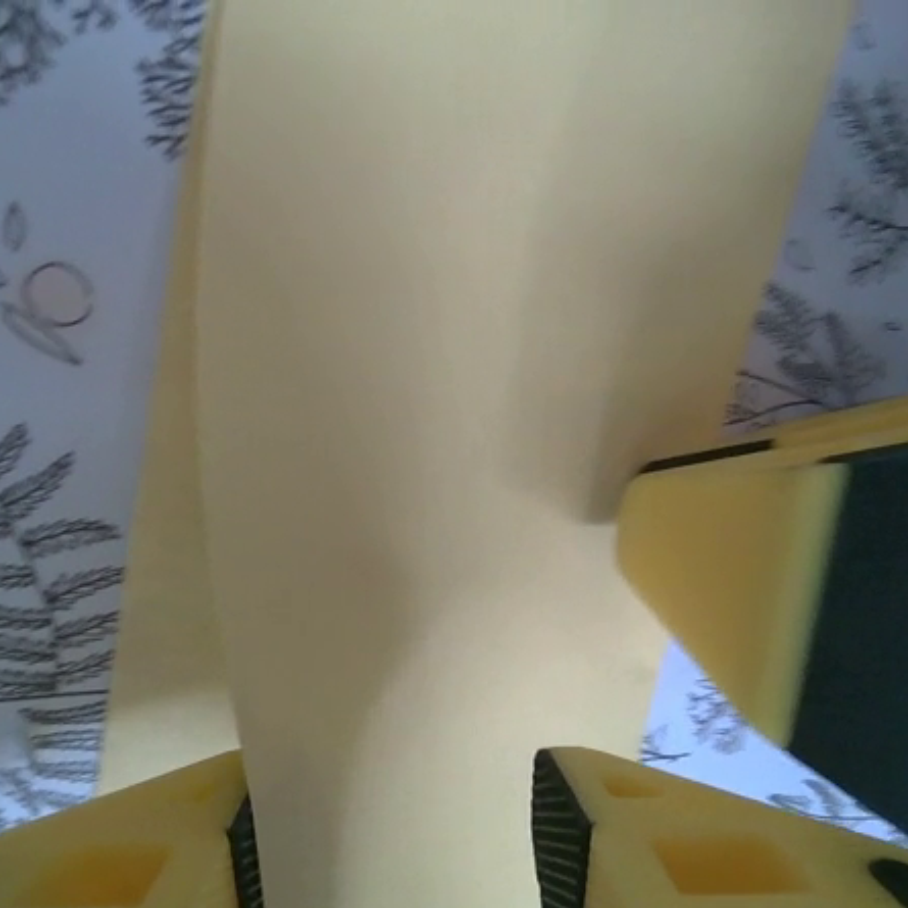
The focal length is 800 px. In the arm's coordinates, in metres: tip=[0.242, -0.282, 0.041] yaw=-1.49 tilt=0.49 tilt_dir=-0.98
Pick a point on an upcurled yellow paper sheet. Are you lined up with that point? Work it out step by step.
Upcurled yellow paper sheet: pixel (492, 219)
Where the gripper would land: (336, 692)
Offset right in the picture ~ 0.025 m
Offset up in the picture ~ 0.066 m
Picture right, in the arm's axes = (cos(yaw), sin(yaw)) = (cos(-1.49), sin(-1.49)) = (0.081, -0.997)
Picture up, in the arm's axes = (-sin(yaw), cos(yaw)) = (0.997, 0.081)
Move = offset right * picture right + offset up * picture up = 0.025 * (0.081, -0.997) + 0.066 * (0.997, 0.081) = (0.068, -0.020) m
Goal = tip + move = (0.242, -0.282) + (0.068, -0.020) = (0.310, -0.302) m
Distance to move = sqrt(0.068**2 + (-0.020)**2) = 0.071 m
Lined up (within 0.02 m)? 0.071 >= 0.02, so no
